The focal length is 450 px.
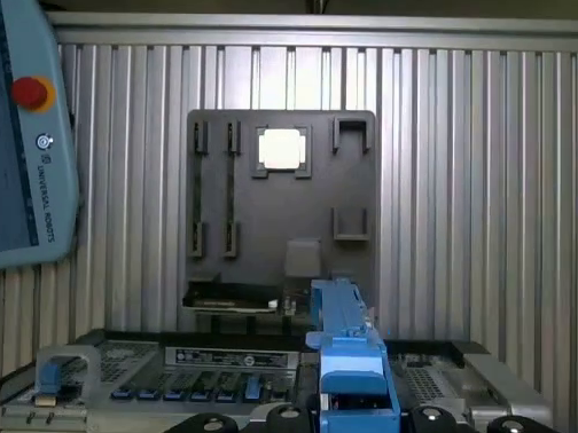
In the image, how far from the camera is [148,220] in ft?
1.67

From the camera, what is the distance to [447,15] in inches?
51.46

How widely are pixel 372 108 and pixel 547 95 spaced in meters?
0.20

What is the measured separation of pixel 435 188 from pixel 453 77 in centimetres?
12.8

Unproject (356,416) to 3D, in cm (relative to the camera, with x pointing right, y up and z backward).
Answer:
(1.5, -4.5, -10.1)

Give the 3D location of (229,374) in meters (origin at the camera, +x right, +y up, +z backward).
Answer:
(-0.058, -0.156, -0.455)

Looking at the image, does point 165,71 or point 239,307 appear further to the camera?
point 165,71

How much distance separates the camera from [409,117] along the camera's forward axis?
493 millimetres

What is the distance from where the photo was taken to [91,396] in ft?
1.17

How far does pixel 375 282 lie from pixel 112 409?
0.917 feet

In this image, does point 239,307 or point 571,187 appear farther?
point 571,187

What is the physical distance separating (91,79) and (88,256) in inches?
7.78

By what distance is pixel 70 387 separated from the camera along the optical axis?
14.46 inches

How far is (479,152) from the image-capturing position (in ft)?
1.60

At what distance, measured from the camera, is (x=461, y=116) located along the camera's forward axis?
49.0 centimetres

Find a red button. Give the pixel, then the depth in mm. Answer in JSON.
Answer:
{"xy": [31, 93], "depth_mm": 458}

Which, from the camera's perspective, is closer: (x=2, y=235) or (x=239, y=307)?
(x=239, y=307)

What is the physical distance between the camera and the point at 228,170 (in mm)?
494
